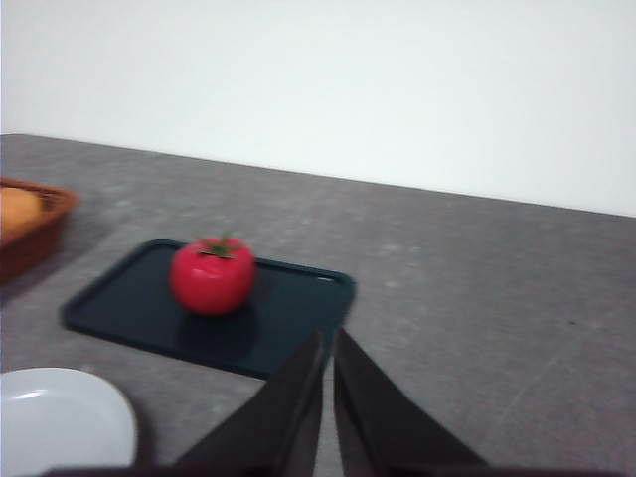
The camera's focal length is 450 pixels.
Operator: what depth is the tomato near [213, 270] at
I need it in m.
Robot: Roughly 0.406 meters.
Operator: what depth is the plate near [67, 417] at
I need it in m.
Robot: Roughly 0.336 meters.
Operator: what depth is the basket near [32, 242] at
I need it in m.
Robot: Roughly 0.488 meters.
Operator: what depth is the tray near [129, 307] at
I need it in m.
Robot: Roughly 0.450 meters.
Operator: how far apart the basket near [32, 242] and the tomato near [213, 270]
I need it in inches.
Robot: ~9.1 inches
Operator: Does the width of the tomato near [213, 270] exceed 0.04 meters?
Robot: yep
